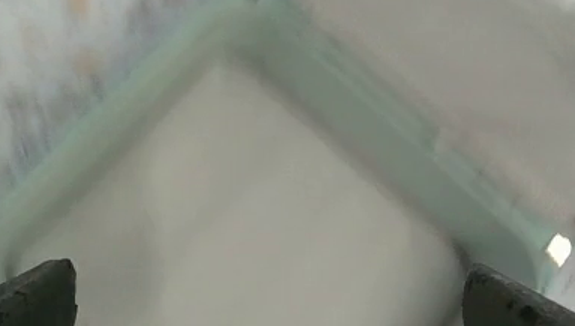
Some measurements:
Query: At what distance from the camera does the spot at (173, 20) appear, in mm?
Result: Approximately 438 millimeters
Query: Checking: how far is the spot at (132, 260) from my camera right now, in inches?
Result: Approximately 15.0 inches
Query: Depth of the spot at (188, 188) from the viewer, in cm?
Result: Approximately 40.1 centimeters
